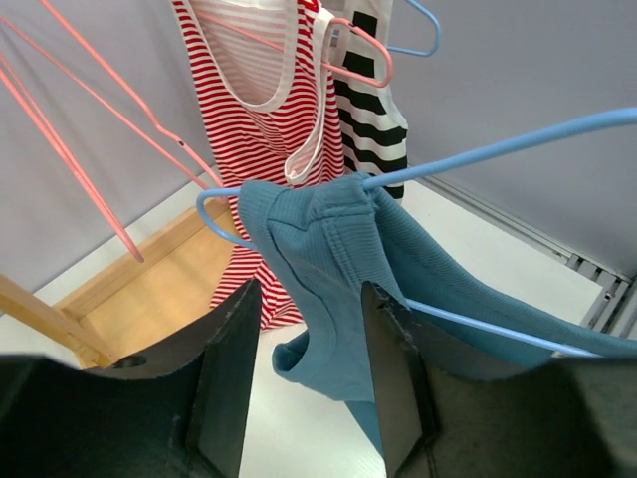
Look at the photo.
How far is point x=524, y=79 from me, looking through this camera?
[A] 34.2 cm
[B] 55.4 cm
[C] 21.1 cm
[B]
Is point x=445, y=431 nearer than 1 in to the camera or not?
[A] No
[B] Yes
[A]
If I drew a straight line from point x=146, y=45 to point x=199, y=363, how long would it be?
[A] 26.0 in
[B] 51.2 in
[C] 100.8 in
[A]
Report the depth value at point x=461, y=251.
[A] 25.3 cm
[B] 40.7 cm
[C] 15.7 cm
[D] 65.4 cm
[D]
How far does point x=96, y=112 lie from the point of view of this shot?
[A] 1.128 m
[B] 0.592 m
[B]
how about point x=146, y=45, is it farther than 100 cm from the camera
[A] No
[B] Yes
[A]
